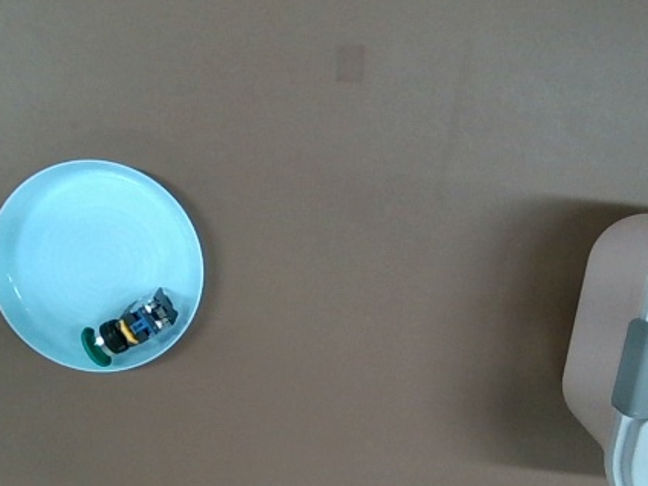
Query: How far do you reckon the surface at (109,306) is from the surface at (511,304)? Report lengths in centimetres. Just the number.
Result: 36.0
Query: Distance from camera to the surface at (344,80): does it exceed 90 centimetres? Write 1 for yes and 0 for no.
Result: 0
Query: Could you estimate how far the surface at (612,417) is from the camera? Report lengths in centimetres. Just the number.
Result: 41.8
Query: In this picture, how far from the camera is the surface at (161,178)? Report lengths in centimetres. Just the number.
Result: 50.3
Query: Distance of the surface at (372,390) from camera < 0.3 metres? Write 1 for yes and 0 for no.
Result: 0
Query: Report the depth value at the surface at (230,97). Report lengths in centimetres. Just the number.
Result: 49.8
